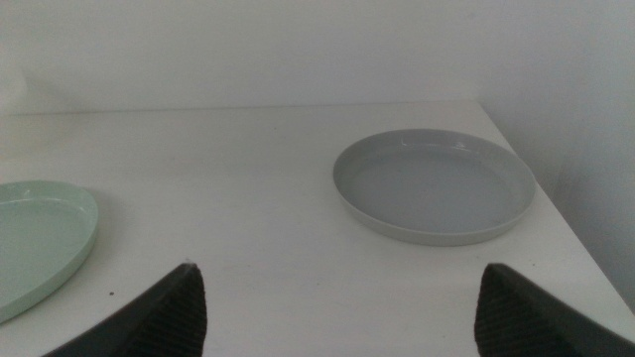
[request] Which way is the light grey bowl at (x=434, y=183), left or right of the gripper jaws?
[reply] Right
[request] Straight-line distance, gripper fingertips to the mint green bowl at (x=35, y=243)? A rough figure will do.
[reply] Roughly 14 inches
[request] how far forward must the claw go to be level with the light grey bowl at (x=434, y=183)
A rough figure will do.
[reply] Roughly 12 inches
